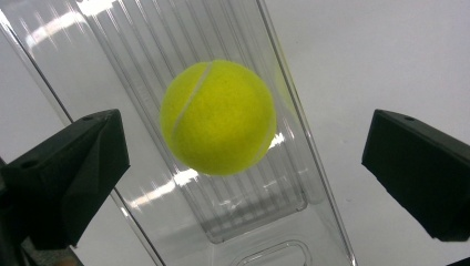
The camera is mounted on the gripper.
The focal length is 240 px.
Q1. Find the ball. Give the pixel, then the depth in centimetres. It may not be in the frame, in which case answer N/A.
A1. (217, 118), 11.4 centimetres

